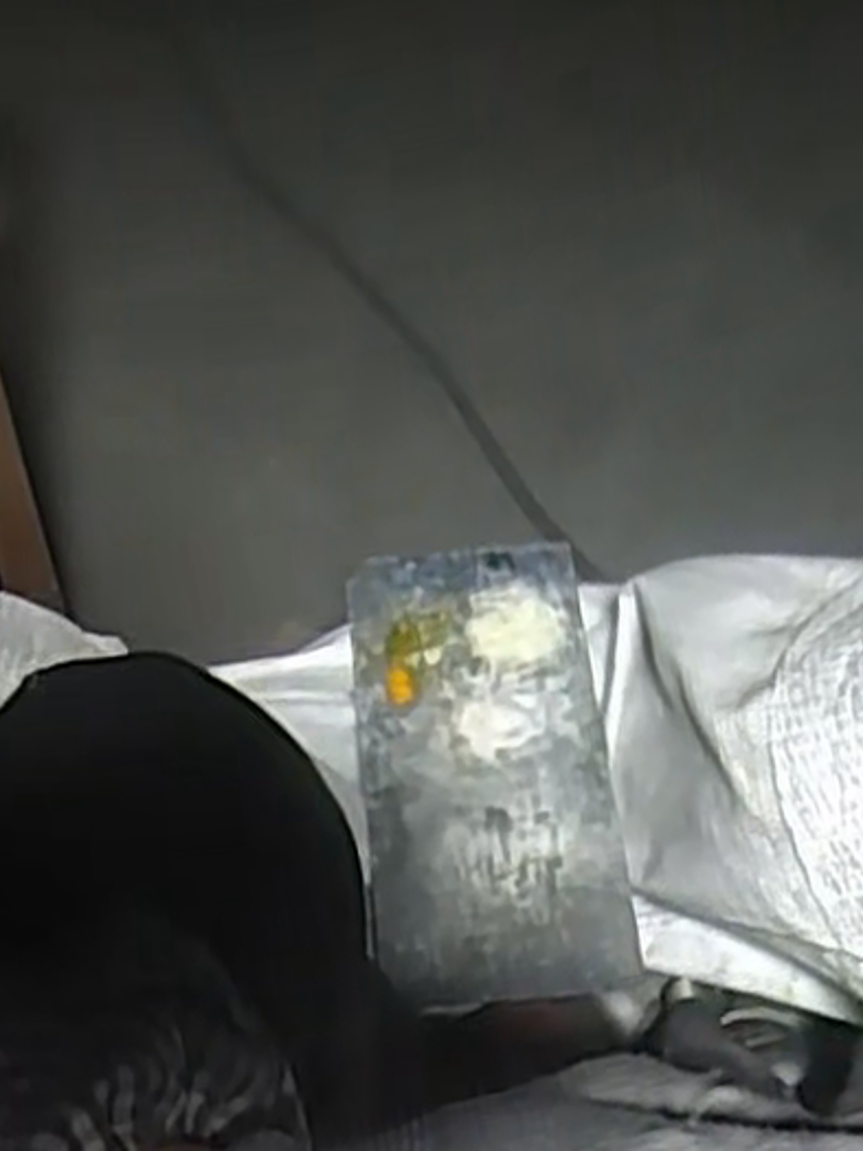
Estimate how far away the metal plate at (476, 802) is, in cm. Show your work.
Opposite edges: (455, 550), (510, 1002)
Real size ≈ 22.1 cm
Size in pixels = √((510 − 455)² + (1002 − 550)²) = 455 px
Focal length ≈ 1520 px
Distance from the camera = focal length × real size / size in pixels = 1520 × 22.1 / 455 = 73.8 cm
